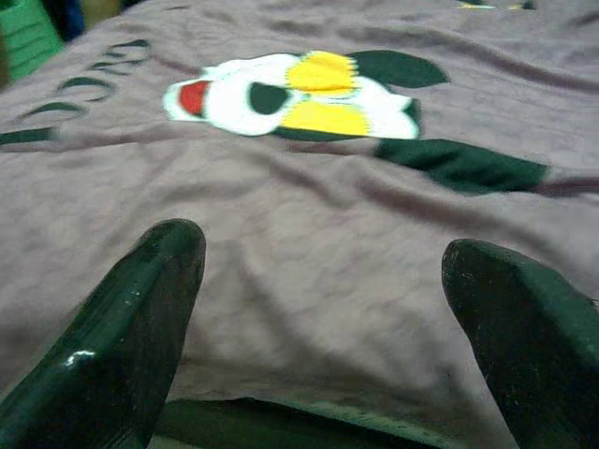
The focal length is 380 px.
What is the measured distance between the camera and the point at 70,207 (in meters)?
0.212

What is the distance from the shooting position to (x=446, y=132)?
0.924ft

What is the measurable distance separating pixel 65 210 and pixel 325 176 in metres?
0.145

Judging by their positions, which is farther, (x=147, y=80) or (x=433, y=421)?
(x=147, y=80)

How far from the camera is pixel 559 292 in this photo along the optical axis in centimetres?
6.6

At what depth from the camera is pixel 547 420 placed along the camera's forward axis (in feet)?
0.203

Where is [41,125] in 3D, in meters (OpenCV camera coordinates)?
(-0.176, -0.068, 0.259)

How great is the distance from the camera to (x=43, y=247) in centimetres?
20.1

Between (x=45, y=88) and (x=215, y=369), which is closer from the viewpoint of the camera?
(x=215, y=369)

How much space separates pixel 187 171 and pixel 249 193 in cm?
3.7

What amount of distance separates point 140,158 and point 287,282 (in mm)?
130

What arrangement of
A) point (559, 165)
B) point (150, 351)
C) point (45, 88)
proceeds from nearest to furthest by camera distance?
point (150, 351) < point (559, 165) < point (45, 88)

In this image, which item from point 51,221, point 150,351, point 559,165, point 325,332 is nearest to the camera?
point 150,351

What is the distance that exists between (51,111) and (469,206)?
0.940 ft

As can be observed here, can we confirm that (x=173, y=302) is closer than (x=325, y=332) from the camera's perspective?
Yes

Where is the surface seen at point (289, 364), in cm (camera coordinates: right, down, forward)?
(-0.5, 6.1, 16.8)

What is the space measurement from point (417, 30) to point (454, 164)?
0.241m

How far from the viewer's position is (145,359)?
65 millimetres

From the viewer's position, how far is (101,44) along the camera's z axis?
0.373 metres

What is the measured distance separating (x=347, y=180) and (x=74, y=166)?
0.543ft

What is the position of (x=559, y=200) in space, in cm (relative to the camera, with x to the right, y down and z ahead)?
(15.2, -1.4, 22.5)

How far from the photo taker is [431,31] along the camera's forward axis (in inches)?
15.65

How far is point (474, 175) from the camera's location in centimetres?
22.8
